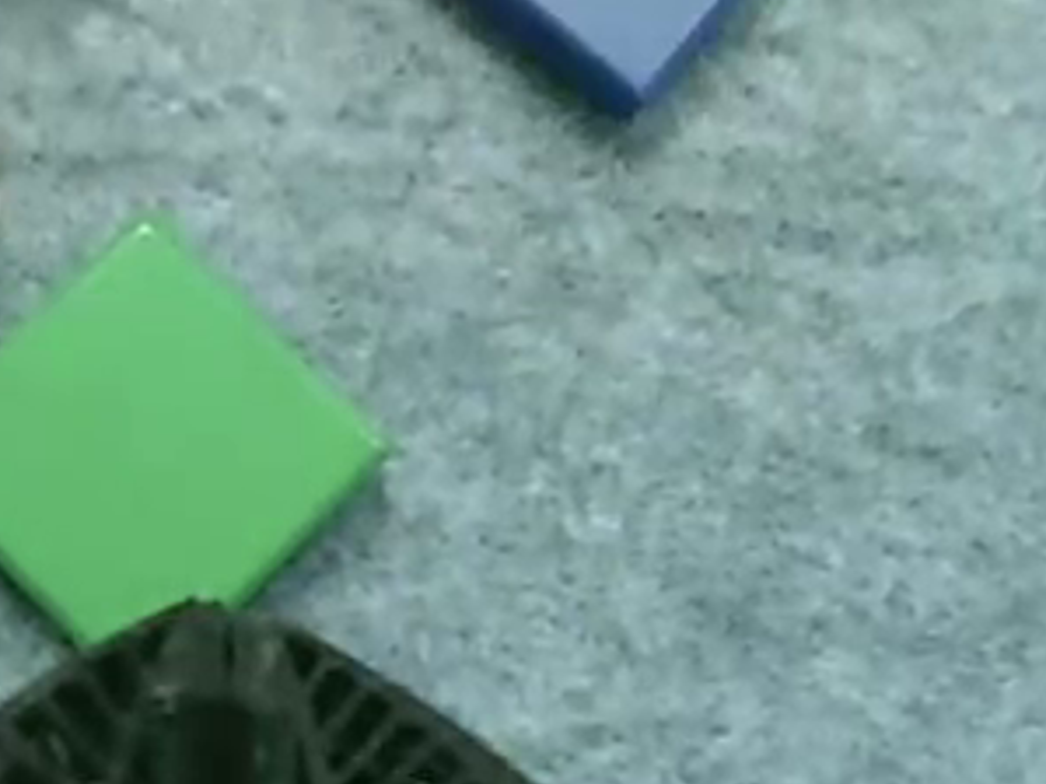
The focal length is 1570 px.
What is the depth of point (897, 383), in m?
0.17
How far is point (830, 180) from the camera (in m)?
0.18
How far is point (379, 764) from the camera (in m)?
0.11
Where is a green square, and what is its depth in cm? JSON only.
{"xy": [138, 453], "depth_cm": 15.6}
